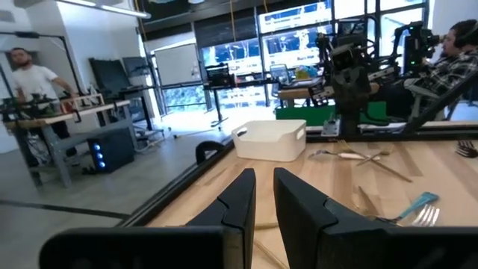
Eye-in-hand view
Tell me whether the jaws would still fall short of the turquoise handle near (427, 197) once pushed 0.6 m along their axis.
No
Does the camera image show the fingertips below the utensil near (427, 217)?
No
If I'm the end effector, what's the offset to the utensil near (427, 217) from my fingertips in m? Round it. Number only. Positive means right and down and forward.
(0.27, 0.18, 0.20)
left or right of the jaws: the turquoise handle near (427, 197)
right
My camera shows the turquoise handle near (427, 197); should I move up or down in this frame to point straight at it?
down
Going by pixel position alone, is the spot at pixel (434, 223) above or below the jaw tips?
Below
